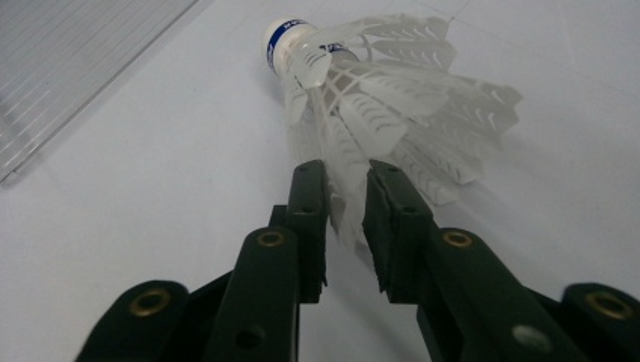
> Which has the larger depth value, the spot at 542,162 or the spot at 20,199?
The spot at 20,199
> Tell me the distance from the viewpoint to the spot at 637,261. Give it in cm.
Approx. 10.3 centimeters
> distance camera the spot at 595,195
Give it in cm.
Approx. 11.2 centimeters
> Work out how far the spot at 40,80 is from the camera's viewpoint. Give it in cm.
Approx. 19.3 centimeters
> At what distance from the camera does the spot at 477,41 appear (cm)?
Approx. 14.3 centimeters
